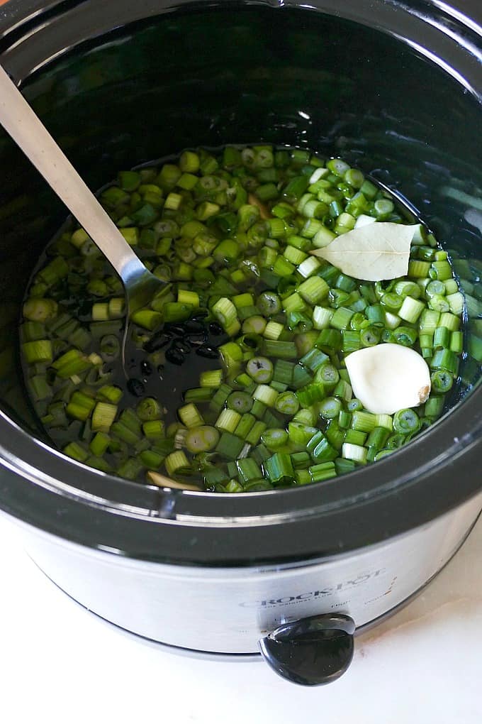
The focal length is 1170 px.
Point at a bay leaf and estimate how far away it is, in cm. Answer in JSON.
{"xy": [371, 251], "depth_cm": 55.5}
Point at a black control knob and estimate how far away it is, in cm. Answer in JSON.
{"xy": [310, 649], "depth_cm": 43.3}
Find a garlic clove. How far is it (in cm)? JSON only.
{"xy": [388, 377], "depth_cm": 52.1}
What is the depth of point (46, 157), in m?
0.494
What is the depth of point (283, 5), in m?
0.514
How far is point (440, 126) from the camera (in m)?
0.521
